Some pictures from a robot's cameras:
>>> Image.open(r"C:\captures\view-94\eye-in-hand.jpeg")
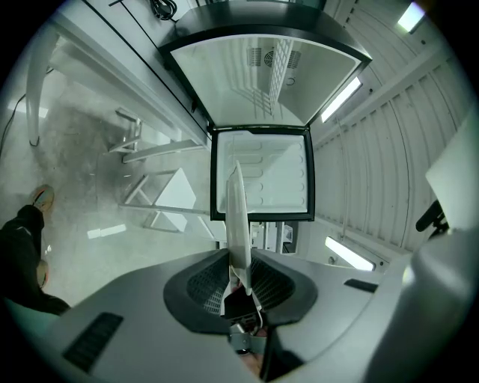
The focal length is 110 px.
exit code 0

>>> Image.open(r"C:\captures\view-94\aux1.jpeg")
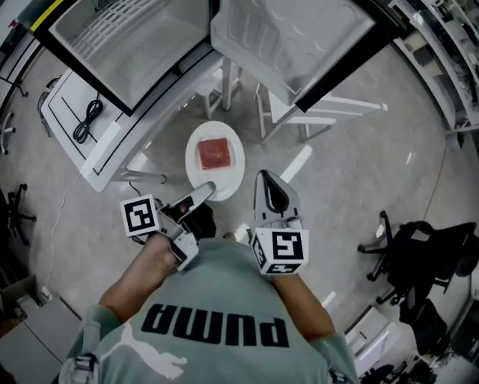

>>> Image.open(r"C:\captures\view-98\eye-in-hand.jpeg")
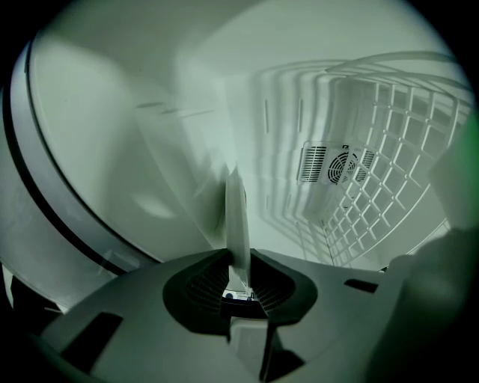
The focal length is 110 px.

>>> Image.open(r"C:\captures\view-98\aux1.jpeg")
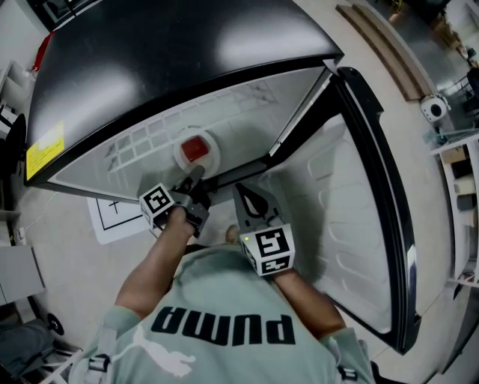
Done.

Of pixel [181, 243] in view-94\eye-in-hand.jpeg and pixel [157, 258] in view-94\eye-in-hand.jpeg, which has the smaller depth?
pixel [157, 258] in view-94\eye-in-hand.jpeg
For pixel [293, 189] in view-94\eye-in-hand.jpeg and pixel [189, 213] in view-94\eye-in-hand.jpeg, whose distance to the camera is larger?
pixel [189, 213] in view-94\eye-in-hand.jpeg
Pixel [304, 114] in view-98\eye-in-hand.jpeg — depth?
154 mm
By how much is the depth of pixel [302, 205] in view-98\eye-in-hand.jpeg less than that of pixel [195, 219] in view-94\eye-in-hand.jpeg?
303 mm
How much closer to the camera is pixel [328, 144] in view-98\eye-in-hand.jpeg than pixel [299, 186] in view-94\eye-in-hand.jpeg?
274 mm
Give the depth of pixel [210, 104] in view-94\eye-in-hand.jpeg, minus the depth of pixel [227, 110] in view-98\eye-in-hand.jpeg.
215 mm
